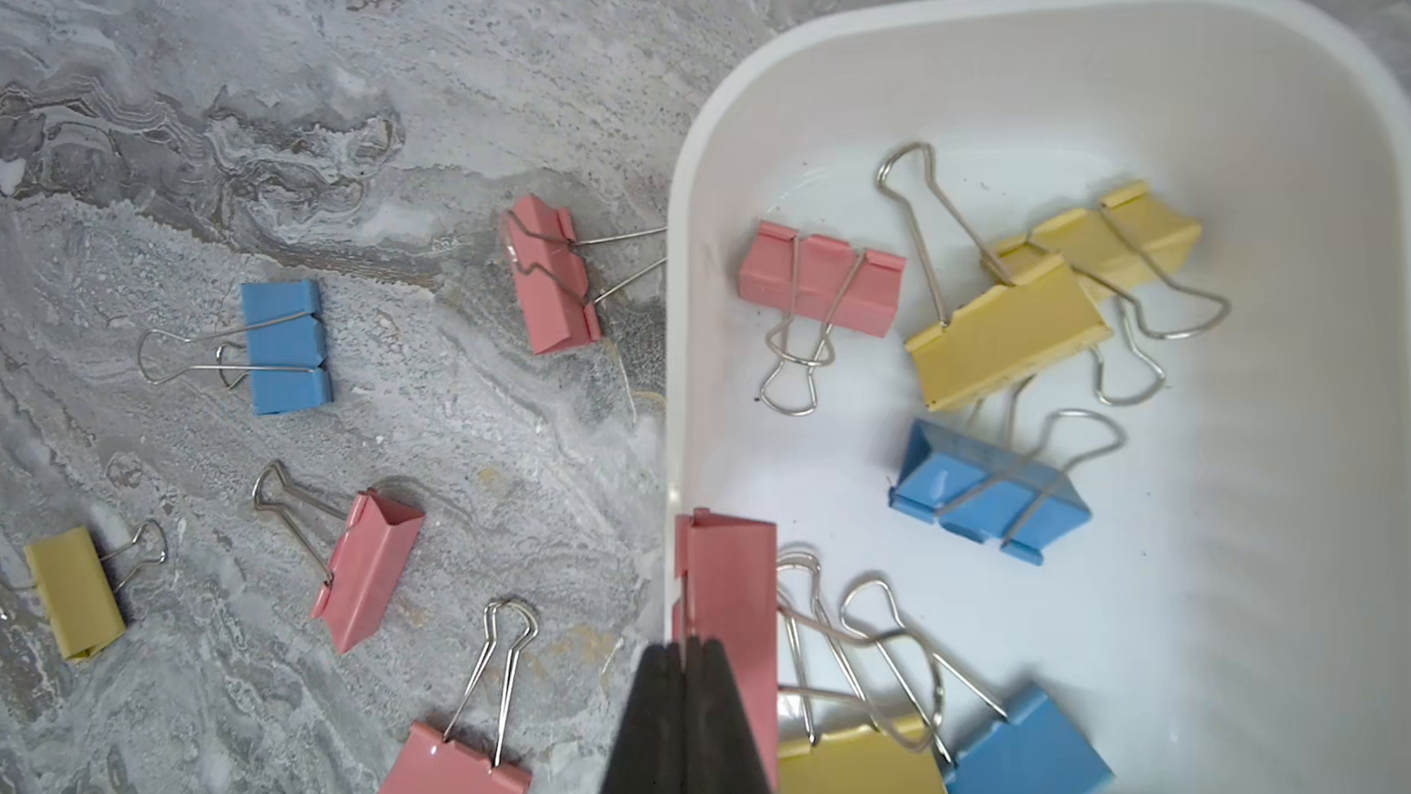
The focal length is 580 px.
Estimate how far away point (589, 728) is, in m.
0.218
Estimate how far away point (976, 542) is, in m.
0.190
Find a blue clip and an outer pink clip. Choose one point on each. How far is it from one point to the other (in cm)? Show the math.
Blue clip: at (284, 344), depth ≈ 23.8 cm
Outer pink clip: at (451, 787), depth ≈ 21.7 cm
Offset in the image plane ≈ 17.2 cm
Depth offset = 23.8 − 21.7 = 2.1 cm
Distance = √(offset in the image plane² + depth offset²) = √(17.2² + 2.1²) = 17.3 cm
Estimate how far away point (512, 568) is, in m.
0.226
